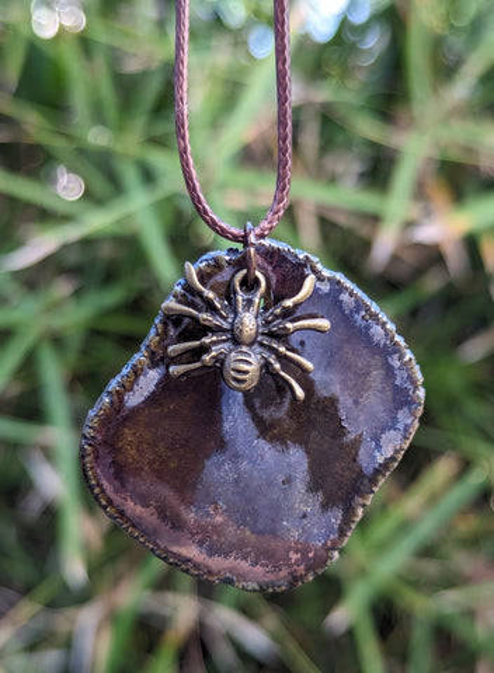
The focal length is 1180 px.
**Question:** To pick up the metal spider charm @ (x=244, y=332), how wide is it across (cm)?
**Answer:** 2.0 centimetres

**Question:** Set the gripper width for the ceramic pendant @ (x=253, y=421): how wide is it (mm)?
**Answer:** 41 millimetres

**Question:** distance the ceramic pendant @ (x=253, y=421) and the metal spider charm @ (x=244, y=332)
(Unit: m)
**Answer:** 0.012 metres

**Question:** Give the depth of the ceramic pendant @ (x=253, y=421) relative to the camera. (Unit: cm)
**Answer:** 14.8 centimetres

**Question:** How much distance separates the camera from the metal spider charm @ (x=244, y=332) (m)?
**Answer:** 0.142 metres

